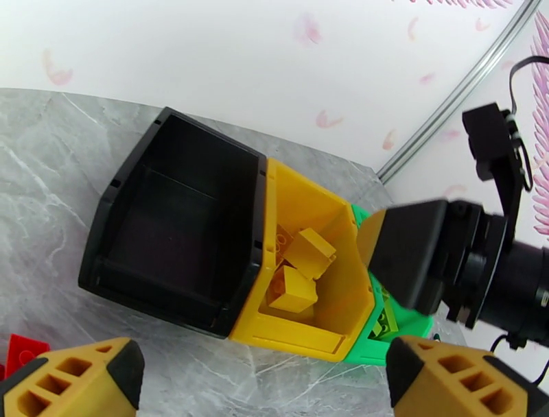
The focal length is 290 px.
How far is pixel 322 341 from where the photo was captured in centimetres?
23.5

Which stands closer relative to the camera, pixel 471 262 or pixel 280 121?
pixel 471 262

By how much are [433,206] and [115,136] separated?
0.334m

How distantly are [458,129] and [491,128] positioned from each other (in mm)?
594

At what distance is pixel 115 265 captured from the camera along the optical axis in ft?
0.572

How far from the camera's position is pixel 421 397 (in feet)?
0.206

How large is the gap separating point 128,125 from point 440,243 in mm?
360

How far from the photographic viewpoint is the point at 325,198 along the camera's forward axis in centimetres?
32.8

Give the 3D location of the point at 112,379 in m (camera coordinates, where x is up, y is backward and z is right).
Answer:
(-0.050, -0.067, -0.047)

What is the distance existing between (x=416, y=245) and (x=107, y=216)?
0.184 metres

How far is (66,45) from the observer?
0.246 m

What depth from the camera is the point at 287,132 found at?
0.531 m

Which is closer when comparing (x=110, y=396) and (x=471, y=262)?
(x=110, y=396)

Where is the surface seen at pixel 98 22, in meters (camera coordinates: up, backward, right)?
(0.241, -0.246, -0.210)

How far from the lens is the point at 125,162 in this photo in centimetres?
19.0

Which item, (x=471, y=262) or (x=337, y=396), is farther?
(x=337, y=396)

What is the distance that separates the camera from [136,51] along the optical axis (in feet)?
0.999

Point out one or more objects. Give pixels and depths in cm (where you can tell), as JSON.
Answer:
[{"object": "black bin", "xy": [179, 171], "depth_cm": 30.6}, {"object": "red bricks", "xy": [20, 350]}]
